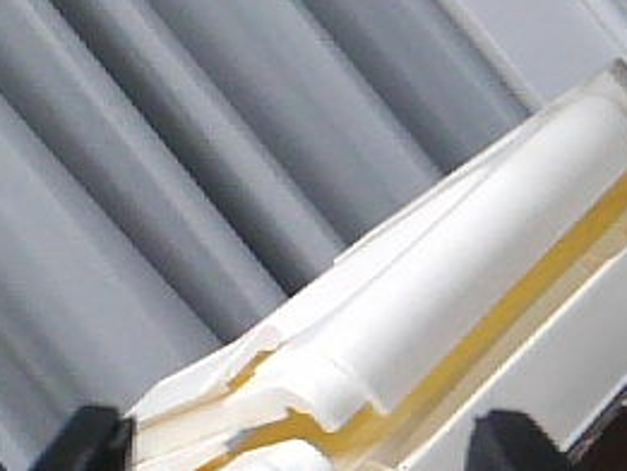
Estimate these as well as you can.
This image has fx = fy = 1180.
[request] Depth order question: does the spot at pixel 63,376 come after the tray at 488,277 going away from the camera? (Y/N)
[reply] Y
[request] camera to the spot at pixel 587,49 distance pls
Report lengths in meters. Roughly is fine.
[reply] 1.07 meters.
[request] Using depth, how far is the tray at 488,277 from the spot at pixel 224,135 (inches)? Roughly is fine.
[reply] ~24 inches
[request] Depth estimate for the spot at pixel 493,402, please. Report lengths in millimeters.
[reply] Looks like 330 millimeters.
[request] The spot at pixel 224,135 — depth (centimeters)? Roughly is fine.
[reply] The depth is 93 centimeters.
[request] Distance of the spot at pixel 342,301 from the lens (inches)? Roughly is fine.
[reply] 14 inches from the camera.
